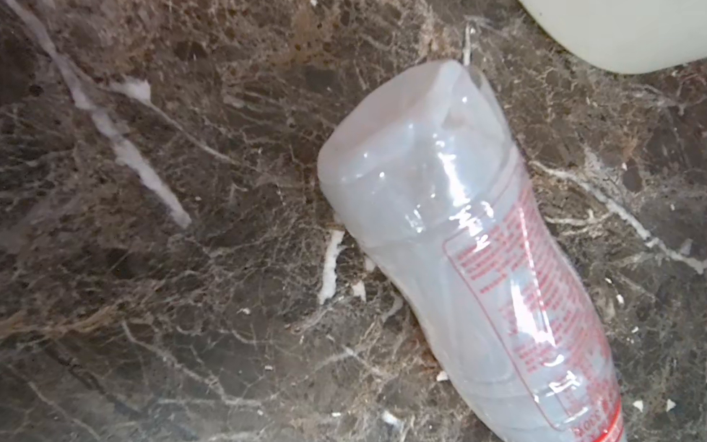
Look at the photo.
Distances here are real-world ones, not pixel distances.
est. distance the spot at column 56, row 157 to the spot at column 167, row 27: 0.051 m
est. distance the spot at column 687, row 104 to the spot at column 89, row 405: 0.334 m
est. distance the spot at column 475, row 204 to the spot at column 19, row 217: 0.125 m
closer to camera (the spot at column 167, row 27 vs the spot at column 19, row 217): The spot at column 19, row 217
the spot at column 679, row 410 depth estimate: 0.278 m
